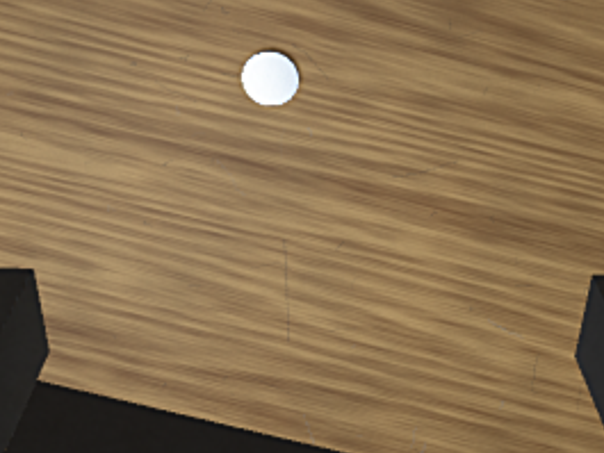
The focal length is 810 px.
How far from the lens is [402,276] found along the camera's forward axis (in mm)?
374

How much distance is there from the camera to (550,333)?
38.2cm

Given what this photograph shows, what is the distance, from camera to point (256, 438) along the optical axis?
33.62 inches

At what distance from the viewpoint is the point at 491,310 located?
37.9 cm

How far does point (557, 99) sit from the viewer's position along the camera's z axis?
1.060 feet

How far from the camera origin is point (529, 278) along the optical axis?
36.8 cm

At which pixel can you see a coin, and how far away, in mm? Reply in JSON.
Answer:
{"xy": [270, 78], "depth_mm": 328}

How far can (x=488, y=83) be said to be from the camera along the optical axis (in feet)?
1.057

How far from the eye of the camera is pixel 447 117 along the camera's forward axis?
1.088ft
